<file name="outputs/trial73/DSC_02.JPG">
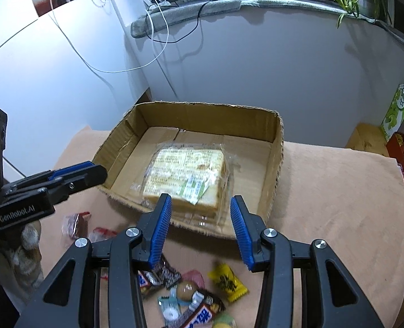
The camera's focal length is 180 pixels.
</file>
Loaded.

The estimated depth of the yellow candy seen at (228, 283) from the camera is 6.4 inches.
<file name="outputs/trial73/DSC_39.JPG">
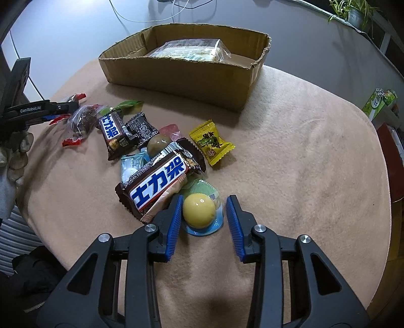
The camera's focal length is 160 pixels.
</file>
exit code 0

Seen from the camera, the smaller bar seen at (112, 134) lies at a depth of 5.6 inches.
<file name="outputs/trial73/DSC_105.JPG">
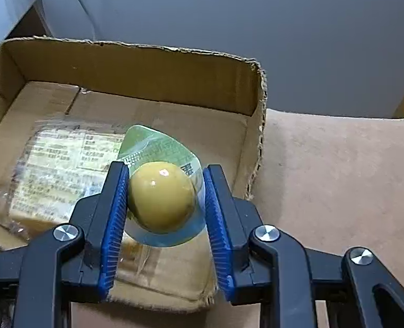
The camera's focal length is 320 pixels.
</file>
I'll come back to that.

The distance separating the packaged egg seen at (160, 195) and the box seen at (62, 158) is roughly 5.3 inches.
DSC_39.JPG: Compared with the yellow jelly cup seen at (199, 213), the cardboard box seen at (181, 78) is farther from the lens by 2.0 inches.
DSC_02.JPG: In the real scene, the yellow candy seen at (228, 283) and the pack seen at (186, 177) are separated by 5.5 inches, point to point.
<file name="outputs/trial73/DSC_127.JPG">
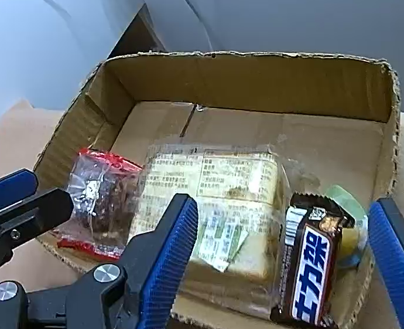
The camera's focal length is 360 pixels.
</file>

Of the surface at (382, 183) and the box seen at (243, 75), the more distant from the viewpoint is the box seen at (243, 75).
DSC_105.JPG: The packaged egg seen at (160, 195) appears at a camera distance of 4.4 inches.
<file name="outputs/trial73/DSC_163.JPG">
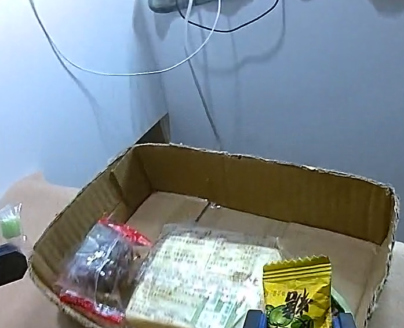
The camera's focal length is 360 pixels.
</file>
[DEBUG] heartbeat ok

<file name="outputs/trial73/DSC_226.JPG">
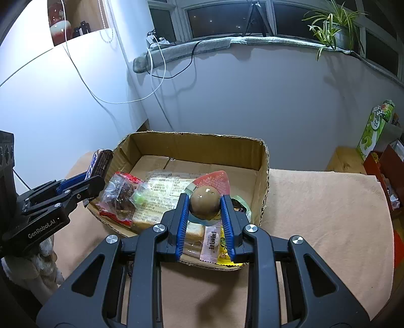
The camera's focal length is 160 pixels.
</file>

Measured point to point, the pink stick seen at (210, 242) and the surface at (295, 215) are 5.0 inches apart.
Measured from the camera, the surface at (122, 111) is 23.3 inches away.
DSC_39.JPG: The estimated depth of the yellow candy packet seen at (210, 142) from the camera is 5.7 inches.
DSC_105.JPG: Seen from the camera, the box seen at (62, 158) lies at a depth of 8.4 inches.
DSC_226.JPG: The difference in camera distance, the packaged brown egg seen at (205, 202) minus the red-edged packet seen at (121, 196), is -3.1 inches.
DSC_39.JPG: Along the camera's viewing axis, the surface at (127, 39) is 8.4 inches out.
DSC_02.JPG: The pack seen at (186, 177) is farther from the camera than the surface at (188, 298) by 2.5 inches.
